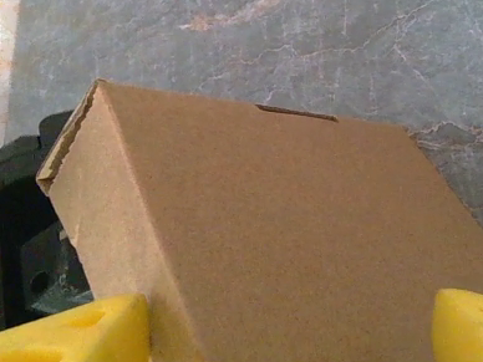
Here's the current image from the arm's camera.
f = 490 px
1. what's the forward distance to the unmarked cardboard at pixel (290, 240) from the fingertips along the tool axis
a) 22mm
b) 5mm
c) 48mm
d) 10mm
a
